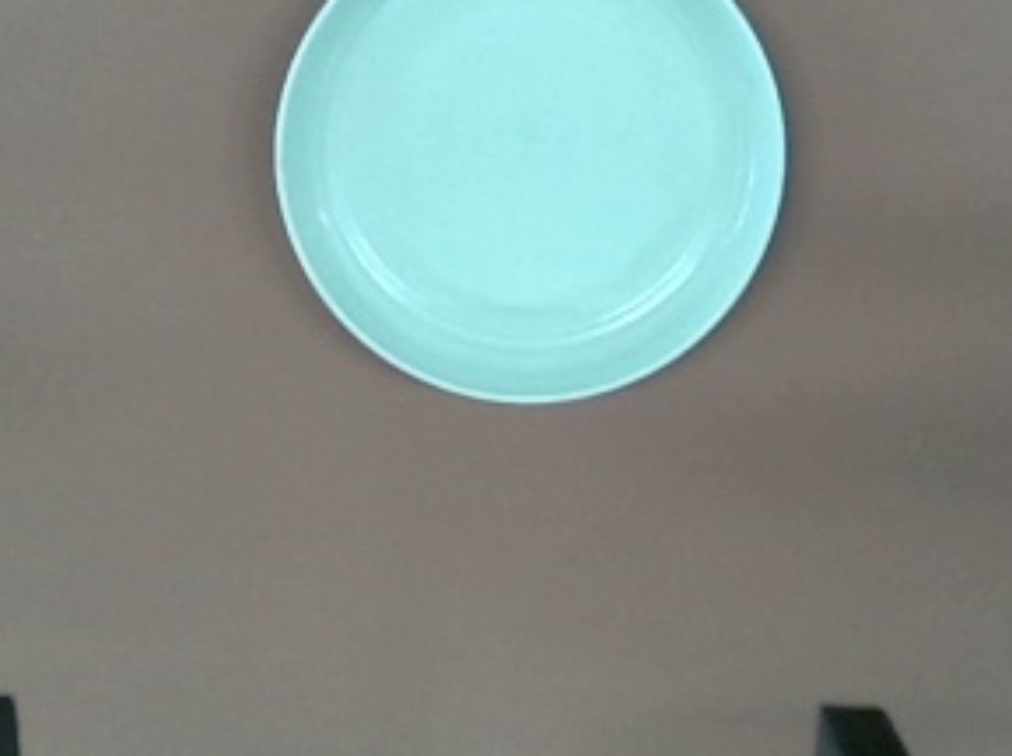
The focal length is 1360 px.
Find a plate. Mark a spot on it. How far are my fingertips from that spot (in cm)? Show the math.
Where the fingertips would meet: at (430, 736), depth ≈ 16.4 cm
Plate: at (530, 113), depth ≈ 54.5 cm
Forward = object depth − fingertip depth = 54.5 − 16.4 = 38.1 cm
Right of the fingertips ≈ 1.5 cm
Down from the fingertips ≈ -11.2 cm
Total distance = √(forward² + right² + down²) = √(38.1² + 1.5² + (-11.2)²) = 39.7 cm
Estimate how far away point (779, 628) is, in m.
0.605
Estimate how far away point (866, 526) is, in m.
0.591
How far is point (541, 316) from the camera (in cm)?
56.6
